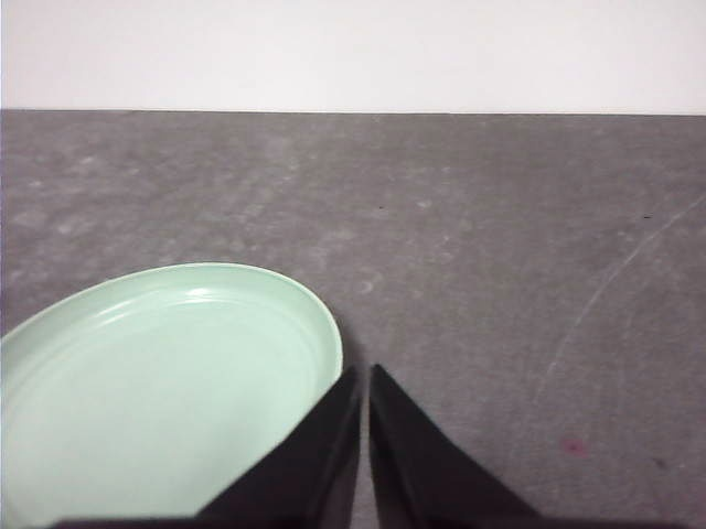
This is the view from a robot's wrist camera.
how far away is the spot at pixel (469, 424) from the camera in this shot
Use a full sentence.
The estimated depth of the spot at pixel (469, 424) from the camera is 0.259 m.
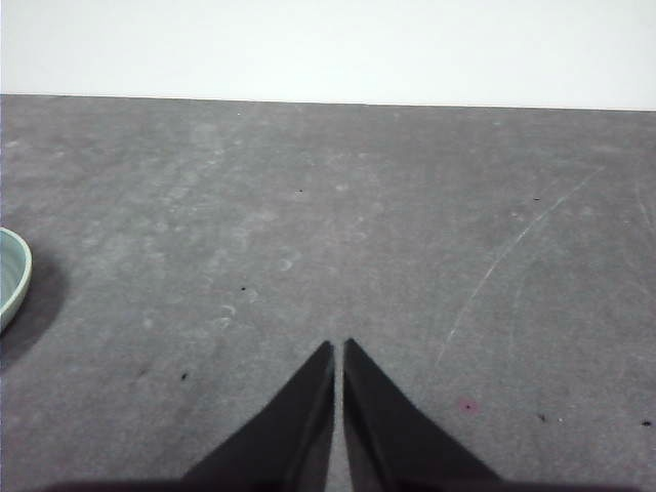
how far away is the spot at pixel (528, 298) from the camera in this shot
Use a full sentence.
The estimated depth of the spot at pixel (528, 298) from the camera is 0.329 m.
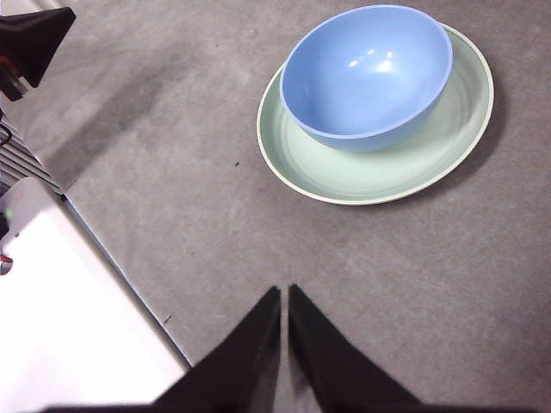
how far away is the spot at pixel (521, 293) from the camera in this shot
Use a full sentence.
The estimated depth of the spot at pixel (521, 293) from the camera is 0.257 m.
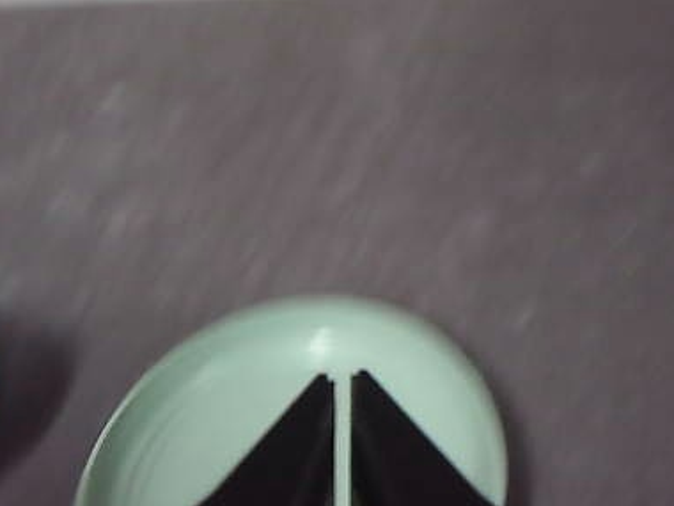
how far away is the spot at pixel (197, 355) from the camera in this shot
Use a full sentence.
The estimated depth of the spot at pixel (197, 355) from the camera is 0.442 m.
